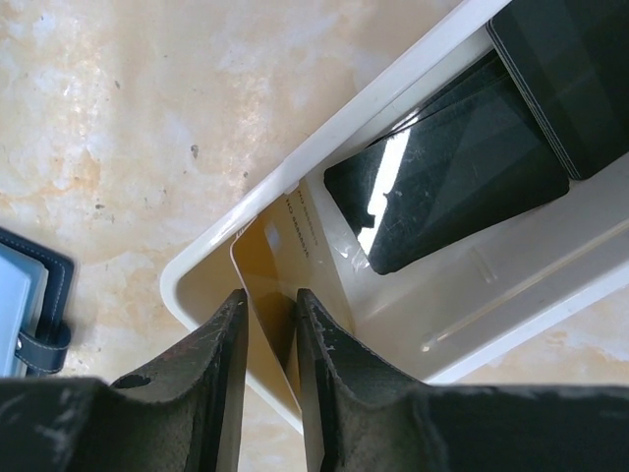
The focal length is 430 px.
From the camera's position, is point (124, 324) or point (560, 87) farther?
point (124, 324)

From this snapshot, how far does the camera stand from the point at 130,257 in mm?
216

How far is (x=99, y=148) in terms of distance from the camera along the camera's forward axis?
0.639ft

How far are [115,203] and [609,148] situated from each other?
8.42 inches

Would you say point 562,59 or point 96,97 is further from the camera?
point 96,97

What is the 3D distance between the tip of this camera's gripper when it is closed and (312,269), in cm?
2.8

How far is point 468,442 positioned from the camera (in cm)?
3.2

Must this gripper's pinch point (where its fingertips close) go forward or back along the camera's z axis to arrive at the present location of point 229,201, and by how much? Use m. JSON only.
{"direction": "forward", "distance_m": 0.052}

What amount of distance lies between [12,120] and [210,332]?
0.561ft

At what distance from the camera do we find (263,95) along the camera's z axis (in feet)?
0.59

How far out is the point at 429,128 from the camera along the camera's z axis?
0.562ft

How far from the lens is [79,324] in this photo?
0.771 ft

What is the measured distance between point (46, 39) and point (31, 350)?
0.518 ft

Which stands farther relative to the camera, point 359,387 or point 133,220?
point 133,220

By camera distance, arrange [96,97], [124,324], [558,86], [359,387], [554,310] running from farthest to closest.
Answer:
[124,324] → [96,97] → [558,86] → [554,310] → [359,387]

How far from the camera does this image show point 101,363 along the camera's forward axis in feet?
0.81

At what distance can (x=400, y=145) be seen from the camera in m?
0.17

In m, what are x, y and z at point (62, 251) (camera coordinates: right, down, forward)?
(-0.136, 0.008, 0.218)

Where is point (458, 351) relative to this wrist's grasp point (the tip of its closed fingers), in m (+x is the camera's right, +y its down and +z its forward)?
(0.065, 0.019, 0.005)

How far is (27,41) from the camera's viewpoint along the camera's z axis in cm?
17.8

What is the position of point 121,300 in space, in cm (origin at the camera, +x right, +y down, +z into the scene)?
(-10.7, 3.6, 22.6)

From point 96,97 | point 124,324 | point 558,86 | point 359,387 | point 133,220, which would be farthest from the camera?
point 124,324

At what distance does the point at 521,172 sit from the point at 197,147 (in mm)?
138

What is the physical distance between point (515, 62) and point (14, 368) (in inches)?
11.14

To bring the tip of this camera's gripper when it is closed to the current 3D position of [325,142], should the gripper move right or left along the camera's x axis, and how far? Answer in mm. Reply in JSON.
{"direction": "right", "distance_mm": 18}

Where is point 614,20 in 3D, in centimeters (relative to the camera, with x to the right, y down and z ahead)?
(10.0, -7.2, 14.9)
